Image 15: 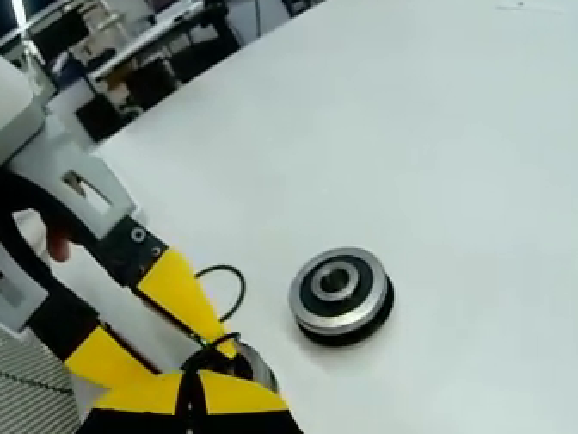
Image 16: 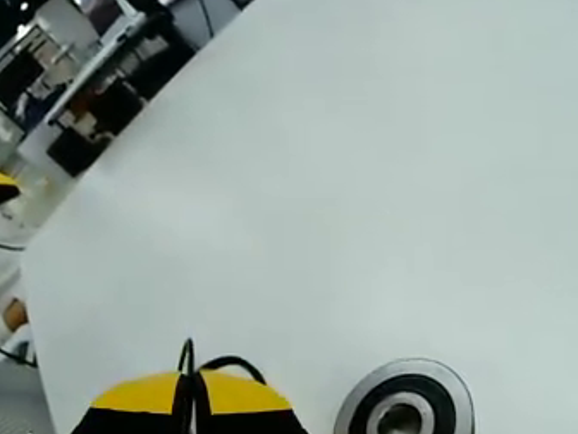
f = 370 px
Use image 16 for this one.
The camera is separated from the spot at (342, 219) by 177 mm.
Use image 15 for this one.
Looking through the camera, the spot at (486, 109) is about 227 mm away.
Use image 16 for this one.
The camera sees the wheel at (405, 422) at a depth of 90 mm.
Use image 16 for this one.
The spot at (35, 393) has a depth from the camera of 209 mm.
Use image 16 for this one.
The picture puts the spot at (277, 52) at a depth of 365 mm.
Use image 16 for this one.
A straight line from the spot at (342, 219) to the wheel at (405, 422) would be 104 mm long.
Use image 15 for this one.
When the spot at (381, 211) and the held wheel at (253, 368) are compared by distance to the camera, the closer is the held wheel at (253, 368).
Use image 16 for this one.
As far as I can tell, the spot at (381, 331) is 132 mm from the camera.
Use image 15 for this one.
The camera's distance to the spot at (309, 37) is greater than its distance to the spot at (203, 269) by 314 mm.
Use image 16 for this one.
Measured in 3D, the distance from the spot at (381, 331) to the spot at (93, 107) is 3493 mm.
